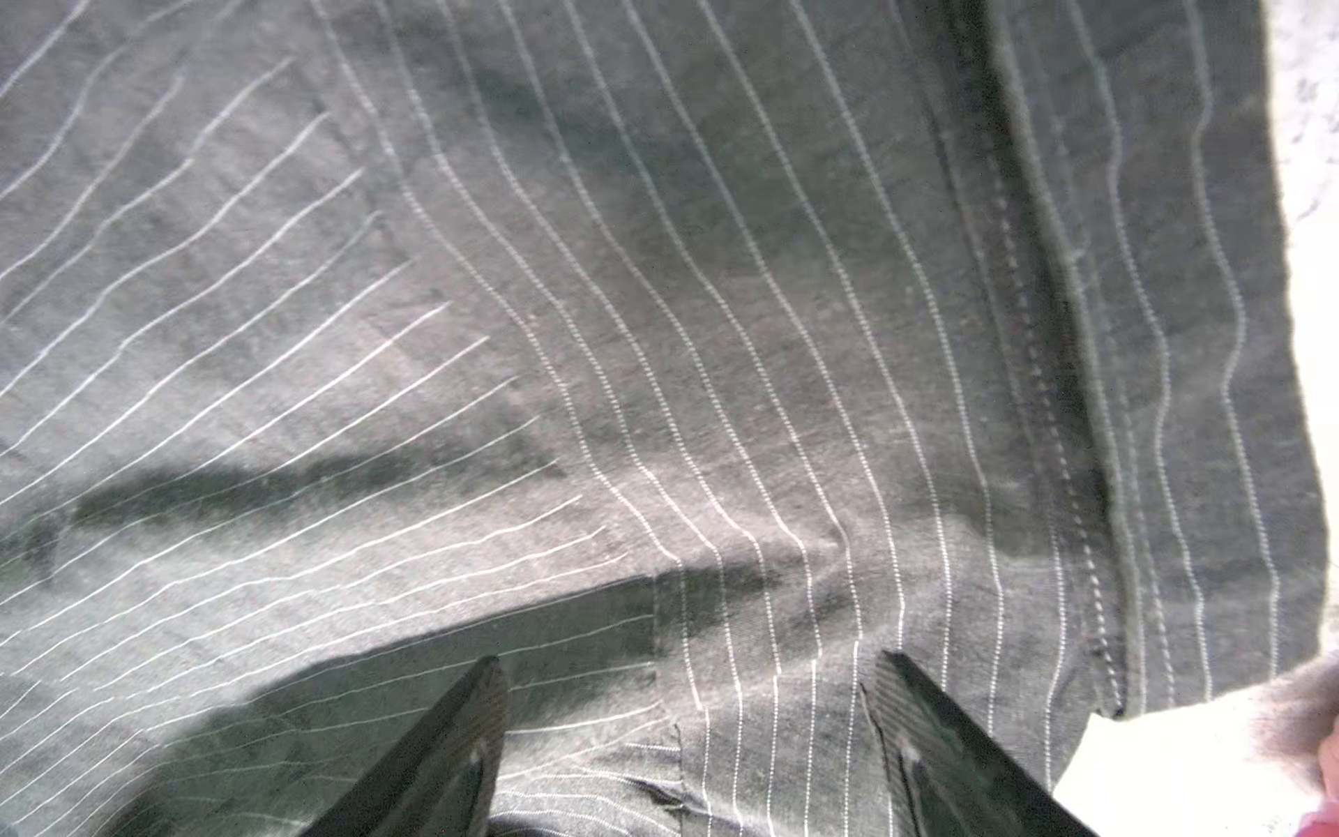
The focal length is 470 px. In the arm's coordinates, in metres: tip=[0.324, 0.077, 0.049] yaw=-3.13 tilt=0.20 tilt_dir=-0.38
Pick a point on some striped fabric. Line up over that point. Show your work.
Striped fabric: pixel (681, 353)
Where the gripper would land: (704, 539)
Gap right in the image: about -0.006 m
Gap up in the image: about 0.051 m
Image right, in the arm's axes = (cos(yaw), sin(yaw)) = (cos(-3.13), sin(-3.13)) = (-1.000, -0.012)
Image up, in the arm's axes = (-sin(yaw), cos(yaw)) = (0.012, -1.000)
Move = gap right * image right + gap up * image up = -0.006 * (-1.000, -0.012) + 0.051 * (0.012, -1.000) = (0.007, -0.051) m
Target = tip + move = (0.324, 0.077) + (0.007, -0.051) = (0.331, 0.026) m
Length of the move = sqrt(0.007^2 + (-0.051)^2) = 0.051 m
Already lined up (within 0.02 m)? 0.051 >= 0.02, so no
